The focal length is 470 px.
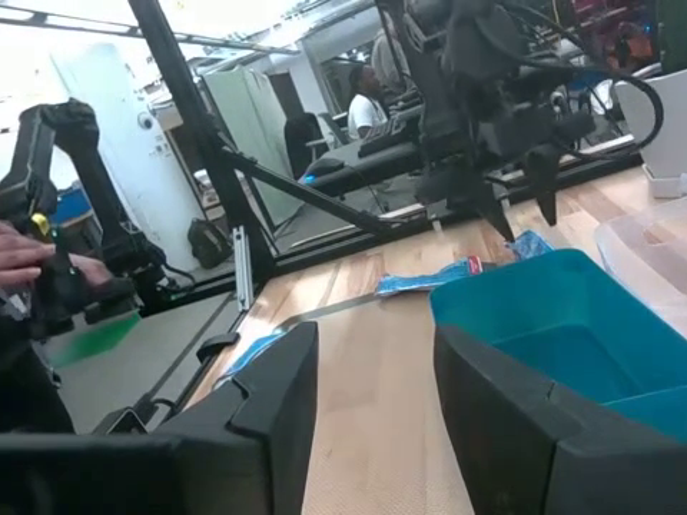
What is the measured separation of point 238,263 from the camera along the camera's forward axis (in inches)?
29.85

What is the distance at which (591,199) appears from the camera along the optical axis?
0.624 m

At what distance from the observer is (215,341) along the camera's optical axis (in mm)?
649

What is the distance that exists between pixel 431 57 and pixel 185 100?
41.4cm

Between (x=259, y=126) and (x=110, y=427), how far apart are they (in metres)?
3.521

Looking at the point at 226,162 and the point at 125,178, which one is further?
the point at 125,178

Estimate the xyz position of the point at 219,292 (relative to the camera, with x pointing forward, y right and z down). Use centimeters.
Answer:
(86.1, -23.2, 6.5)

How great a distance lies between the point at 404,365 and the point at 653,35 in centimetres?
45.4

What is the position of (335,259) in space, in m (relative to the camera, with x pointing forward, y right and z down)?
(0.799, -0.014, 0.004)

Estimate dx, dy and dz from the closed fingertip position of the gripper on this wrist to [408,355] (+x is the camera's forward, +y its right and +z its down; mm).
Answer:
(342, 55, 76)

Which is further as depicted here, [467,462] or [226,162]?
[226,162]

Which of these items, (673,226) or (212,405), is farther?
(673,226)

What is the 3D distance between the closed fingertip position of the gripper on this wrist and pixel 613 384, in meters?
0.291

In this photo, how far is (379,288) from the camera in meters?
0.592

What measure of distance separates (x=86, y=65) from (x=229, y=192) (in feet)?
10.854

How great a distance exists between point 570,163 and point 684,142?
0.228 meters

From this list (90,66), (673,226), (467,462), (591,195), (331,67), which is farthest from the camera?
(331,67)

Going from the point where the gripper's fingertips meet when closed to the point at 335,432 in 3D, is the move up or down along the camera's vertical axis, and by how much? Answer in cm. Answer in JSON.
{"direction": "down", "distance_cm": 12.7}

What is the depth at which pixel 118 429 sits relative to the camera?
16.35 inches

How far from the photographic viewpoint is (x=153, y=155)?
3557mm

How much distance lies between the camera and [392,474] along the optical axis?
1.060ft

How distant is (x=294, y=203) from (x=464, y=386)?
0.783 metres

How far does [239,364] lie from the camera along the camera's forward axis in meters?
0.558

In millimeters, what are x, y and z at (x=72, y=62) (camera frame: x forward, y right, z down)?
(3249, -1940, -1396)

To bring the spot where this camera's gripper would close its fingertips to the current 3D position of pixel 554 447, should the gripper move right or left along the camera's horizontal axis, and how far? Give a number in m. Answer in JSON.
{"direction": "right", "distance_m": 0.019}

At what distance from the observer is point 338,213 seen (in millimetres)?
789

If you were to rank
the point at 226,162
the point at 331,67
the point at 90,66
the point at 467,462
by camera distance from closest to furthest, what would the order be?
the point at 467,462
the point at 226,162
the point at 90,66
the point at 331,67
